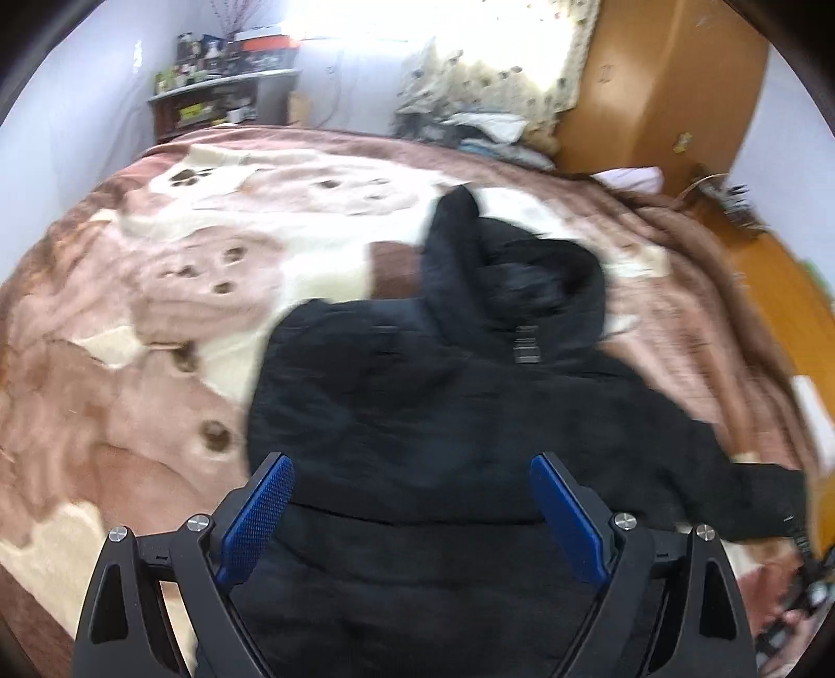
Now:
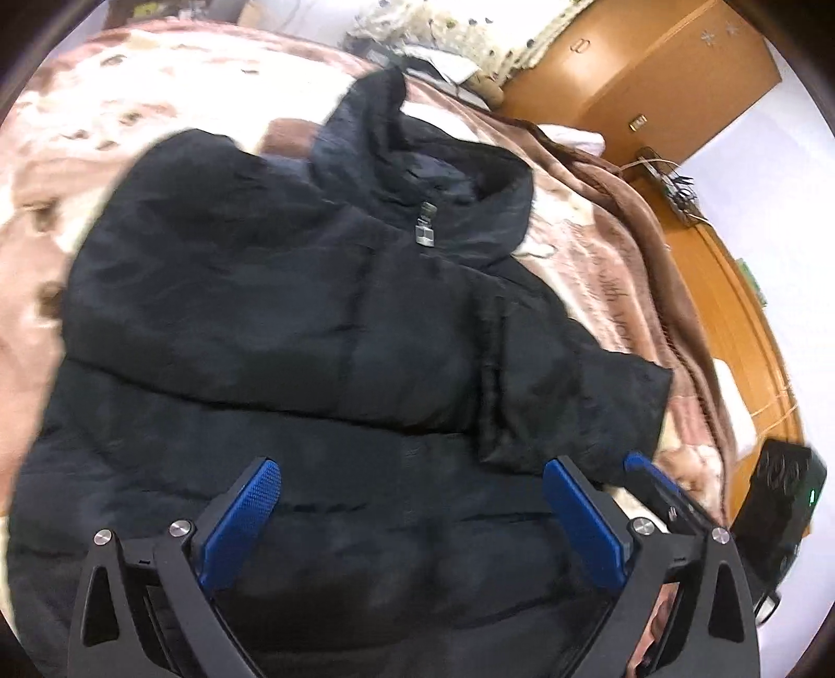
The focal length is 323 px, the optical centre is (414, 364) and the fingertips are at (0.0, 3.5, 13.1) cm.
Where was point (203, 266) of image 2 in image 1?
[370, 426]
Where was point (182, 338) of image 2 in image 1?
[370, 484]
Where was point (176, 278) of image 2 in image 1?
[352, 439]
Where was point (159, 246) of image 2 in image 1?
[329, 414]
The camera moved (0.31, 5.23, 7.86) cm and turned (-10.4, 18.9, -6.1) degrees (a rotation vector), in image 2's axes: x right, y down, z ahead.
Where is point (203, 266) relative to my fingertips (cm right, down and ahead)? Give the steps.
In image 1: (370, 426)
Lens distortion: too large to triangulate
Estimated depth ≈ 14.6 cm
Right of the camera ≈ -11.7 cm
Down from the camera ≈ -5.5 cm
Offset = (right, down, depth) − fingertips = (-11.7, -5.5, 14.6) − (0.0, 3.5, 13.1) = (-11.7, -9.0, 1.5) cm
Between the fingers? no
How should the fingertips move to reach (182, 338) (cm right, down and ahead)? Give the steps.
In image 1: (370, 484)
Lens distortion: too large to triangulate
Estimated depth ≈ 13.4 cm
Right of the camera ≈ -11.9 cm
Down from the camera ≈ -1.3 cm
Offset = (right, down, depth) − fingertips = (-11.9, -1.3, 13.4) − (0.0, 3.5, 13.1) = (-11.9, -4.8, 0.3) cm
Between the fingers? no
